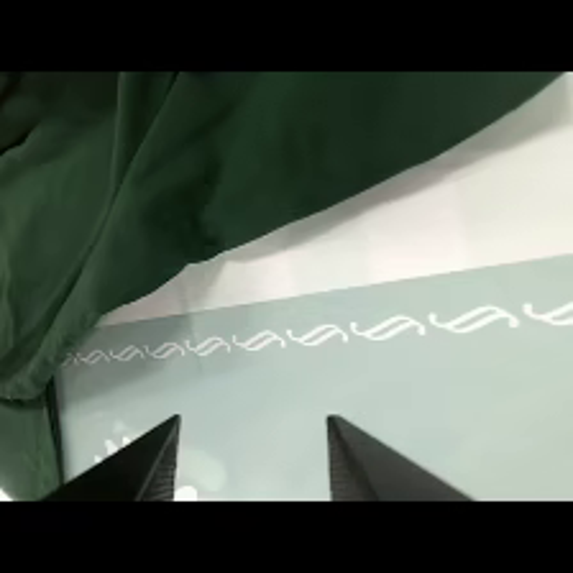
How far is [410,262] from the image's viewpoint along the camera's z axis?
237mm

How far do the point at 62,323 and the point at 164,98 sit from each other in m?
0.162

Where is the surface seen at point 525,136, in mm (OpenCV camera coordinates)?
(94, -62, 201)

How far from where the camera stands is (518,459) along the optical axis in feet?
0.755

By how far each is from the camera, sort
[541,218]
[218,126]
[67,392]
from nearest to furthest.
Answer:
[541,218], [218,126], [67,392]

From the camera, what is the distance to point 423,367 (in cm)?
24.5

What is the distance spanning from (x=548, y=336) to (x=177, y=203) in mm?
175

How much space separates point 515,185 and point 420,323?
64 mm

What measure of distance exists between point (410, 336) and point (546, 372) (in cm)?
5.2

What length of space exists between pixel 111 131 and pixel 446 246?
196 millimetres

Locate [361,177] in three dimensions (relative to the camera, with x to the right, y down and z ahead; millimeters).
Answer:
(46, -57, 239)

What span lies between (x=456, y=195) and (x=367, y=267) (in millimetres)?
47

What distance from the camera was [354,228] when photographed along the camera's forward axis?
24.9 centimetres

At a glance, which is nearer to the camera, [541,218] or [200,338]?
[541,218]

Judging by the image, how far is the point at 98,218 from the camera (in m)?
0.343

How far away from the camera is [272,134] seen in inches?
10.06

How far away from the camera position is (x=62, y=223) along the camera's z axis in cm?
36.8

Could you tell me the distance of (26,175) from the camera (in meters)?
0.381

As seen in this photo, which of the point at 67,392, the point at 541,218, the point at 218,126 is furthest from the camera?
the point at 67,392

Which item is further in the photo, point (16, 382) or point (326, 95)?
point (16, 382)

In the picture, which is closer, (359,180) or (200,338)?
(359,180)

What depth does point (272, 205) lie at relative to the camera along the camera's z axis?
0.267m

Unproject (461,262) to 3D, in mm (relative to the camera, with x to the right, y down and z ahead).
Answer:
(81, -21, 224)
